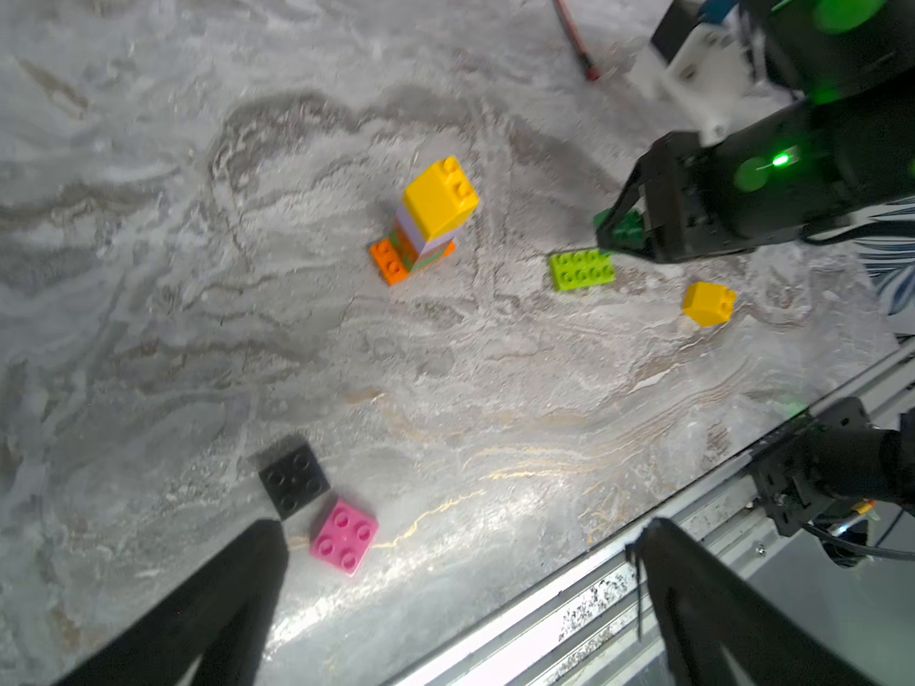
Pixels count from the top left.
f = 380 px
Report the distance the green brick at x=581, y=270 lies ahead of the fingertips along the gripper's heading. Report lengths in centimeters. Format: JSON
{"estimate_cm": 27.6}

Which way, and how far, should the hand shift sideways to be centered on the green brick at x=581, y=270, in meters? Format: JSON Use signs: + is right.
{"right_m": 0.109}

